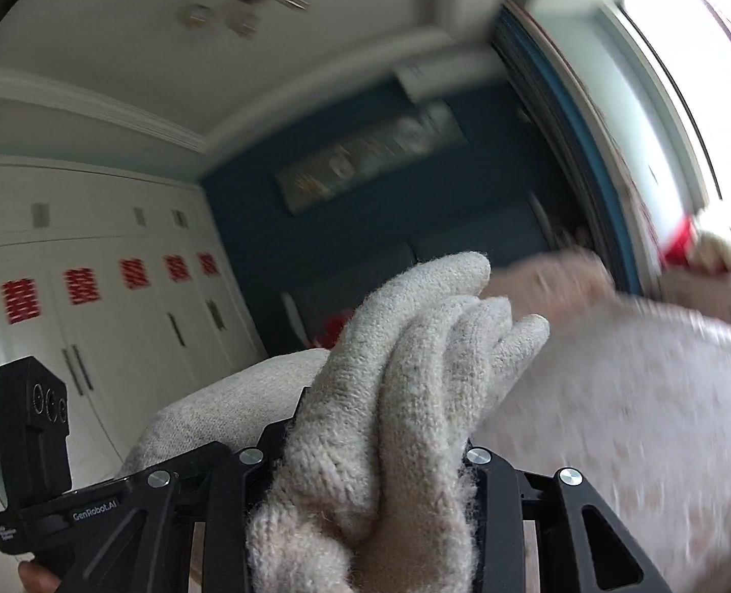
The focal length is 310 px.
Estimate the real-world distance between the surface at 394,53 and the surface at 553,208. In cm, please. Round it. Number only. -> 167
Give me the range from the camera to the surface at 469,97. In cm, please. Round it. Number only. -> 196
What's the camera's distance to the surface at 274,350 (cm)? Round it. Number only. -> 233
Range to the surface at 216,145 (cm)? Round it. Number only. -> 224
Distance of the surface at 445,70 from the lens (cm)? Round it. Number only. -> 189
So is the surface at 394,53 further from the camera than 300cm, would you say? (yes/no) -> no
